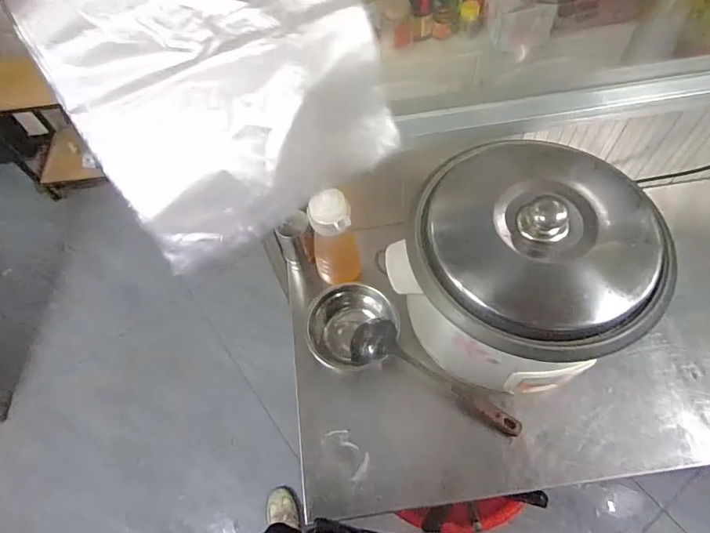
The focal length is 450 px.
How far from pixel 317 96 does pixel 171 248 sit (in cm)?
10.8

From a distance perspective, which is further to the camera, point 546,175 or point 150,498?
point 150,498

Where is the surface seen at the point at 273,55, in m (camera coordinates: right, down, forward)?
(-0.039, -0.103, 0.221)

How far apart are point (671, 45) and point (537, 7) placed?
506 mm

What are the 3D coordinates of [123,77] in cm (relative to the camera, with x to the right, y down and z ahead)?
(-9.9, -8.1, 19.4)

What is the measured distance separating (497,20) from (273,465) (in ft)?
5.606

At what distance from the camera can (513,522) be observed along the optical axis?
0.784 m

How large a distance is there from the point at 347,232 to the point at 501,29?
48.43 inches

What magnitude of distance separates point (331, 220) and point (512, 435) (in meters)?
0.428

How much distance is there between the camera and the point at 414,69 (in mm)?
1690

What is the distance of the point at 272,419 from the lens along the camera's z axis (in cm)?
157.2

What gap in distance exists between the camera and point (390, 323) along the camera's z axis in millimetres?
745

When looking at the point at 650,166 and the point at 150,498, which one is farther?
the point at 150,498

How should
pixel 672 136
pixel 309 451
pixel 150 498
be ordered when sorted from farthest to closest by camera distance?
pixel 150 498 > pixel 672 136 > pixel 309 451

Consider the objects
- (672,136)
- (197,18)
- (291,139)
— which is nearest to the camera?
(197,18)

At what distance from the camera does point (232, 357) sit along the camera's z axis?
1.649 meters

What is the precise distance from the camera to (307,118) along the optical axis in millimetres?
240

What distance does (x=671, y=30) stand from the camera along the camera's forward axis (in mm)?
1571

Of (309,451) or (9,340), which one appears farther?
(9,340)

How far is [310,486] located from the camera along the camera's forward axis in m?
0.685

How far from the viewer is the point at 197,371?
5.389 feet

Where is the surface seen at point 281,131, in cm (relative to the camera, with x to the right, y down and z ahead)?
(-3.7, -6.9, 23.2)

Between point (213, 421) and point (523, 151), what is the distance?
4.415 feet
